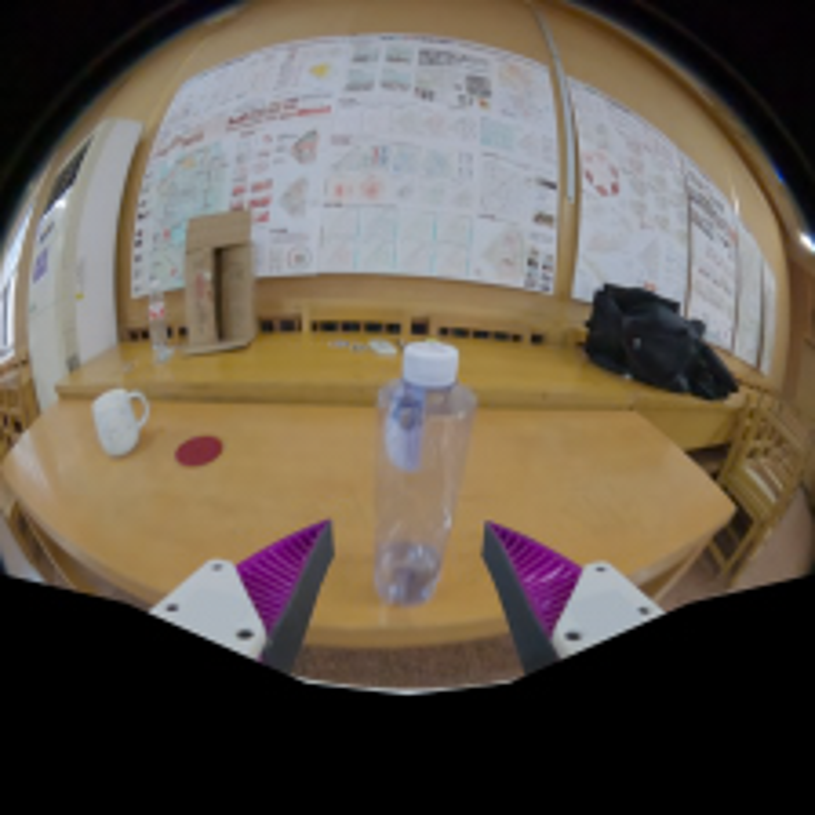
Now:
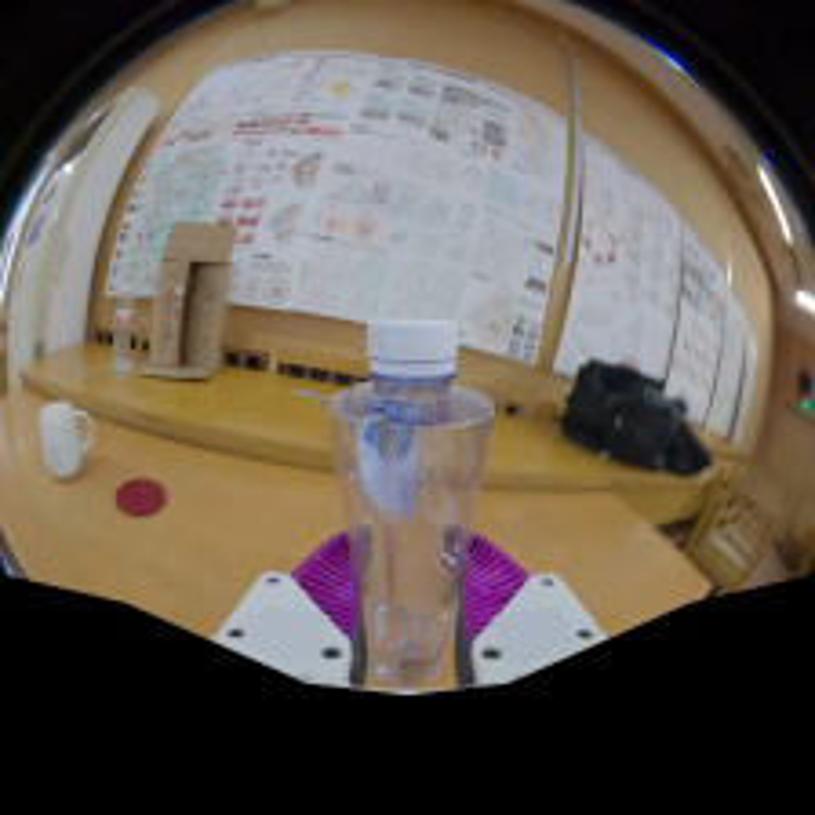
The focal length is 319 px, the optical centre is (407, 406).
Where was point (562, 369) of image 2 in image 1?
[580, 296]
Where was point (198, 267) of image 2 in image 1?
[221, 252]
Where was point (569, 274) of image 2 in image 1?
[575, 207]
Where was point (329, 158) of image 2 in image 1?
[324, 133]
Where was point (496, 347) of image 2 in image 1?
[514, 280]
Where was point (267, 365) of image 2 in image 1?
[301, 326]
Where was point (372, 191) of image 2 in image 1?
[372, 154]
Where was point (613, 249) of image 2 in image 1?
[615, 180]
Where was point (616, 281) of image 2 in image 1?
[624, 210]
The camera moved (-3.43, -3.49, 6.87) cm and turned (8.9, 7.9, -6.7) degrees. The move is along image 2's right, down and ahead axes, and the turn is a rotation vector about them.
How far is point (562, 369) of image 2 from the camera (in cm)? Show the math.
Match in image 1: (580, 296)
Lens distortion: too large to triangulate
Estimated depth ≈ 111.4 cm
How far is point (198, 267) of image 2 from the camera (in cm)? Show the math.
Match in image 1: (221, 252)
Lens distortion: too large to triangulate
Estimated depth ≈ 66.0 cm
